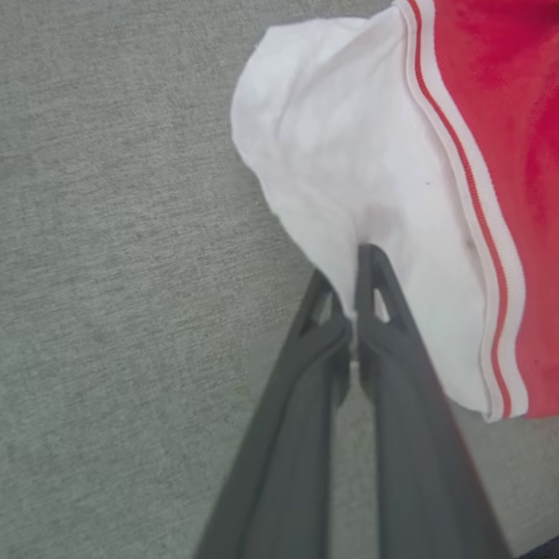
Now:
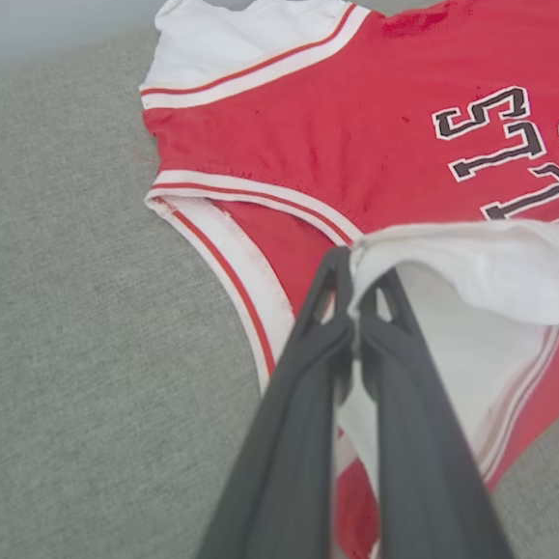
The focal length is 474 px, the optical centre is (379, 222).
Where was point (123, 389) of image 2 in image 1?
out of view
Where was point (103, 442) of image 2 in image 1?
out of view
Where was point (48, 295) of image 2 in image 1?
out of view
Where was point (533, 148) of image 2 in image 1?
out of view
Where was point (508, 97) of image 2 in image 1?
out of view
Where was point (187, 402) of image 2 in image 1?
[14, 29]
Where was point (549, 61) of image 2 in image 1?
out of view
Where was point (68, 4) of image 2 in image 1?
out of view
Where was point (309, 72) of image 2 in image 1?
out of view
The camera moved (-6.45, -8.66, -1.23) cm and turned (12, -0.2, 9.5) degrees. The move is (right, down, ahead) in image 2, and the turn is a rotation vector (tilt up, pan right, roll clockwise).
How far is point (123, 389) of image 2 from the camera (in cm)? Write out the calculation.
Match in image 1: out of view, so can't triangulate
Estimated depth ≈ 19.6 cm
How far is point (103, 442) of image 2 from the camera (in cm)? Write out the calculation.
Match in image 1: out of view, so can't triangulate
Estimated depth ≈ 18.5 cm
